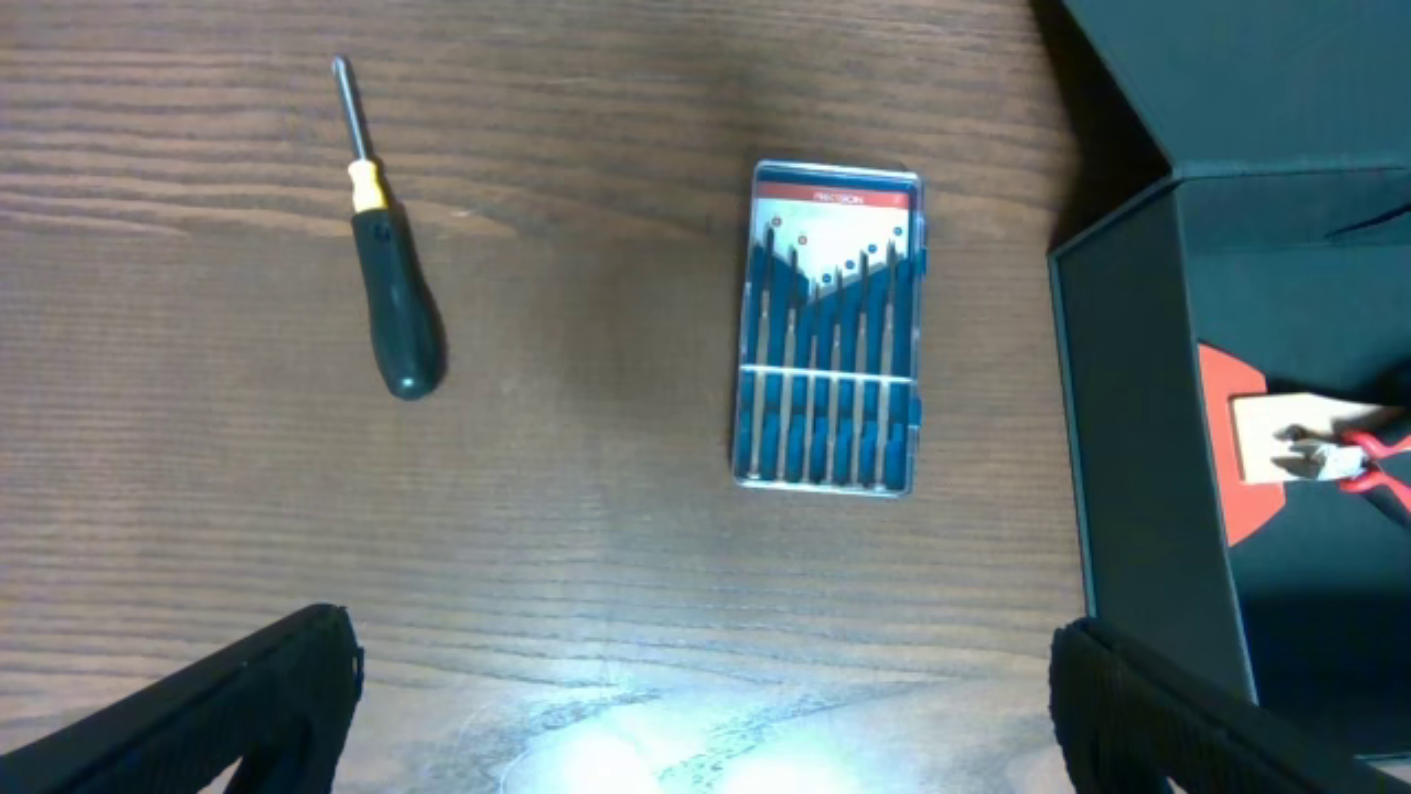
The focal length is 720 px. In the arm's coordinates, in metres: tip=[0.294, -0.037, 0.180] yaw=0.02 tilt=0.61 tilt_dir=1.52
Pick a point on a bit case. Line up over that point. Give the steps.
Bit case: at (834, 272)
Going straight down, the gripper lands at: (685, 553)
Gap right in the image ~ 0.059 m
Gap up in the image ~ 0.114 m
Image right, in the arm's axes = (cos(yaw), sin(yaw)) = (cos(0.02), sin(0.02)) = (1.000, 0.020)
Image up, in the arm's axes = (-sin(yaw), cos(yaw)) = (-0.020, 1.000)
Move = gap right * image right + gap up * image up = 0.059 * (1.000, 0.020) + 0.114 * (-0.020, 1.000) = (0.057, 0.115) m
Goal = tip + move = (0.294, -0.037) + (0.057, 0.115) = (0.351, 0.078) m
Length of the move = sqrt(0.057**2 + 0.115**2) = 0.128 m
Lined up already (within 0.02 m)? 0.128 >= 0.02, so no
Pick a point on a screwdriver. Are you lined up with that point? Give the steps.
Screwdriver: at (408, 351)
Going straight down, the gripper lands at: (685, 553)
Gap right in the image ~ -0.107 m
Gap up in the image ~ 0.075 m
Image right, in the arm's axes = (cos(yaw), sin(yaw)) = (cos(0.02), sin(0.02)) = (1.000, 0.020)
Image up, in the arm's axes = (-sin(yaw), cos(yaw)) = (-0.020, 1.000)
Move = gap right * image right + gap up * image up = -0.107 * (1.000, 0.020) + 0.075 * (-0.020, 1.000) = (-0.108, 0.073) m
Goal = tip + move = (0.294, -0.037) + (-0.108, 0.073) = (0.186, 0.036) m
Length of the move = sqrt((-0.108)**2 + 0.073**2) = 0.130 m
Lined up (within 0.02 m)? 0.130 >= 0.02, so no
